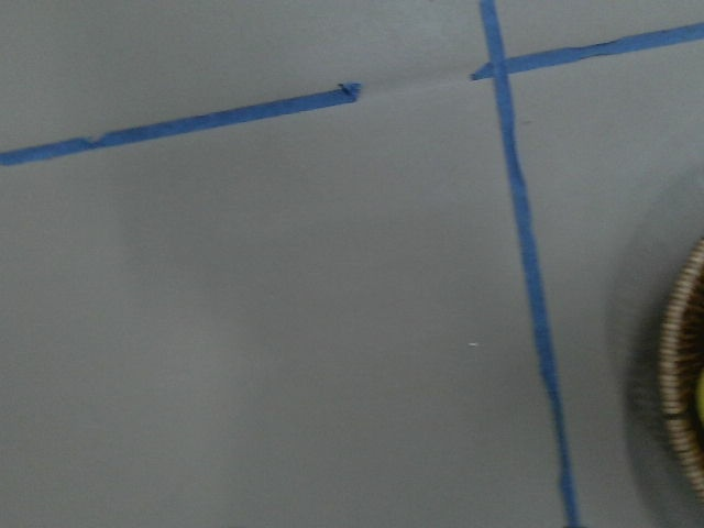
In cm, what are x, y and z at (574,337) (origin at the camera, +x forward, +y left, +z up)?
(30.7, -13.4, -4.5)

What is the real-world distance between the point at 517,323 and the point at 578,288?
0.042 meters

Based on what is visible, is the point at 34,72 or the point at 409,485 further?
the point at 34,72

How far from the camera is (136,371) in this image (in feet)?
1.065

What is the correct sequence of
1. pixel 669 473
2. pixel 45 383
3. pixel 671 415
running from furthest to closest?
pixel 45 383
pixel 669 473
pixel 671 415

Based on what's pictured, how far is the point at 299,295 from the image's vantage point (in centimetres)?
32.0

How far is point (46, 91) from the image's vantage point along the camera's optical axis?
0.339m

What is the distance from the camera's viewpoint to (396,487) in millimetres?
310

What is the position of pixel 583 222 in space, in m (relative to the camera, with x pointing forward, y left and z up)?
(0.311, -0.141, 0.024)

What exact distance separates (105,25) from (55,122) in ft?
0.238

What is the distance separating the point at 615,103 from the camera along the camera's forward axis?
313mm

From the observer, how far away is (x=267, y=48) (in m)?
0.330

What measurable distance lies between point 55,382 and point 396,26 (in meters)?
0.317

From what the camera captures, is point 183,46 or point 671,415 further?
point 183,46

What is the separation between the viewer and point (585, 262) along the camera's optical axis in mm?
309

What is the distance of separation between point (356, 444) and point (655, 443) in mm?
177

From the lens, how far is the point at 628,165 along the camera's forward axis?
0.311 meters

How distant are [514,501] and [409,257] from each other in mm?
159

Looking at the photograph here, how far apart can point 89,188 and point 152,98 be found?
0.072m

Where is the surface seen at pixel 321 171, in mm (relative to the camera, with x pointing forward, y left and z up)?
(323, 20, 58)

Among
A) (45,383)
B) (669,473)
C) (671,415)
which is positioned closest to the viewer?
(671,415)

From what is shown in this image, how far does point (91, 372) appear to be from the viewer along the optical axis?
32.6 cm

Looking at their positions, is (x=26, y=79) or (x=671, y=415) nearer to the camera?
(x=671, y=415)
